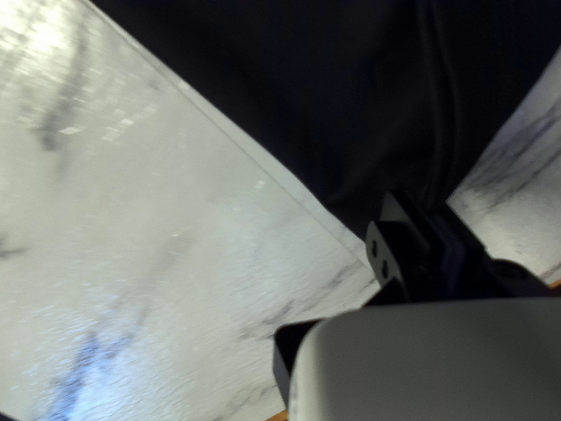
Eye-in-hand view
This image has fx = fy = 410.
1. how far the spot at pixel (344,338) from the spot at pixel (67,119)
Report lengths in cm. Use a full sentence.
The direct distance between the spot at pixel (344,338) and the spot at pixel (67,119) works out to 16.6 centimeters.
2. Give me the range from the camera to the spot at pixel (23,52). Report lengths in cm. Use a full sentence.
The distance from the camera to the spot at pixel (23,52) is 16.5 centimeters.
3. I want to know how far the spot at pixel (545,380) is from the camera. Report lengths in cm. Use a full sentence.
Along the camera's viewing axis, the spot at pixel (545,380) is 6.9 centimeters out.
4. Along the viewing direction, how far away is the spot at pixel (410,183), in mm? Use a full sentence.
Looking through the camera, the spot at pixel (410,183) is about 199 millimeters away.
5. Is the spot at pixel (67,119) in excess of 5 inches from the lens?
yes
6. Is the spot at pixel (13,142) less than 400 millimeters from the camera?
yes
